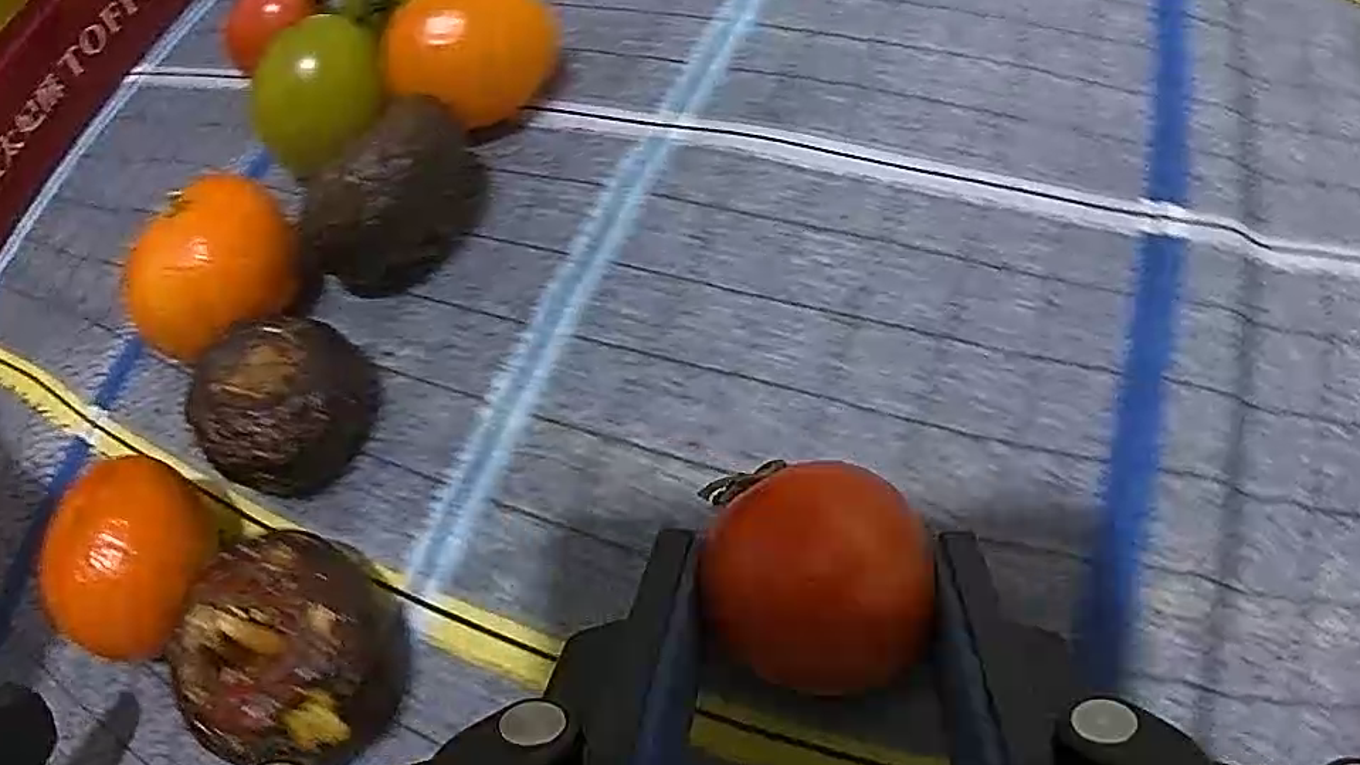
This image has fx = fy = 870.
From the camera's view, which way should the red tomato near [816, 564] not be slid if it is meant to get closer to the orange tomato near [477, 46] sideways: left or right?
right

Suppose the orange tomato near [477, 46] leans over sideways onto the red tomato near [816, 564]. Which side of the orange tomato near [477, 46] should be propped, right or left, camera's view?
right

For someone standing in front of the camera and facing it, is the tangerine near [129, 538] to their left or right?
right

